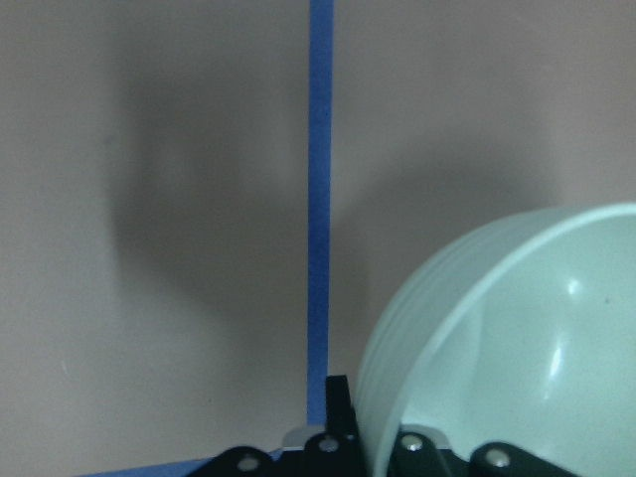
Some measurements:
Guess how far the green bowl @ column 518, row 337 is from the lens.
16.6 cm
Find the depth of the spot at column 263, row 330.
20.6 cm
how much further back is the spot at column 567, row 105 compared to the spot at column 61, row 92
5.1 cm
For this image, determine the depth of the spot at column 433, row 374.
15.8 cm
How far would I have to move to get from the spot at column 567, row 105 to the green bowl @ column 518, row 337 in a straight line?
12.3 cm
camera to the spot at column 151, row 349 distance pls
19.7 cm
